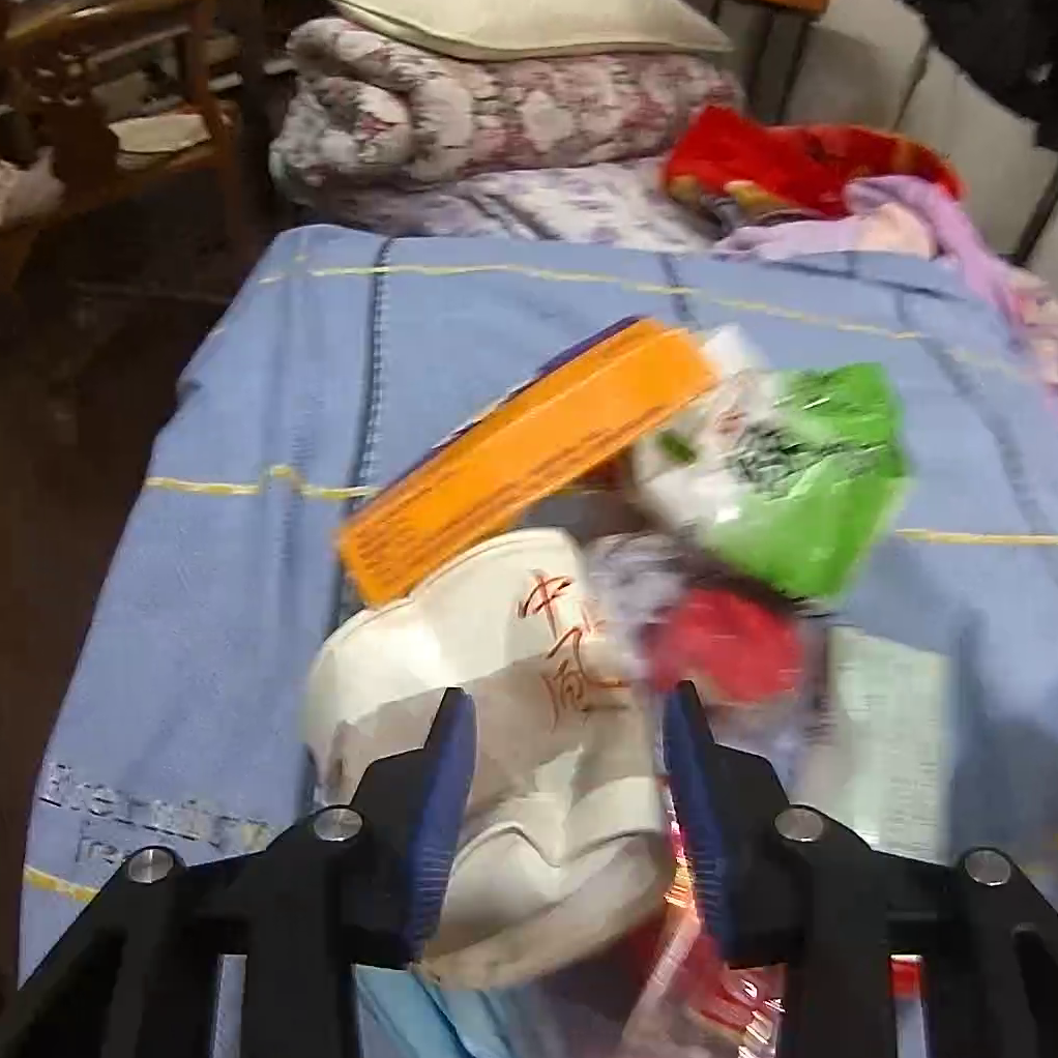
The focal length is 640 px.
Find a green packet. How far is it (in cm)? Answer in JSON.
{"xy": [791, 472], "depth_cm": 17.1}
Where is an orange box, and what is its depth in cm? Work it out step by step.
Pixel: (532, 462)
Edge pixels: (351, 579), (692, 333)
Span in pixels = √((692 - 351)² + (579 - 333)²) = 420 px
Real span ≈ 11.0 cm
Distance from the camera = focal length · real span / span in pixels = 640 · 11.0 / 420 = 16.8 cm
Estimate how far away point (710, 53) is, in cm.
97.3
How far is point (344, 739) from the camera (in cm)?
12.3
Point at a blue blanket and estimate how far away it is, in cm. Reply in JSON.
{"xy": [504, 321], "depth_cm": 29.1}
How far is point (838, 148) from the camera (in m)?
0.804
